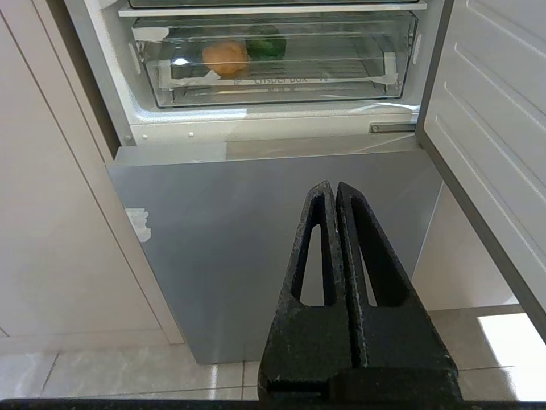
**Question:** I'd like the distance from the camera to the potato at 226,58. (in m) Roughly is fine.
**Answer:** 0.68 metres.

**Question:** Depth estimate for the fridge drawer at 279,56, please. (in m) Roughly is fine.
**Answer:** 0.70 metres.

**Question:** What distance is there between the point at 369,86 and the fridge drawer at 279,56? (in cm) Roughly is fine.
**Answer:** 18 centimetres.

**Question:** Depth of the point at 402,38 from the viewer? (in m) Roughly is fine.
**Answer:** 0.63 metres.

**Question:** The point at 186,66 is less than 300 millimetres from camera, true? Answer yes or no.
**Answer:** No.

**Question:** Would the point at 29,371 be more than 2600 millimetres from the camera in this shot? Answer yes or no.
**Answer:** No.

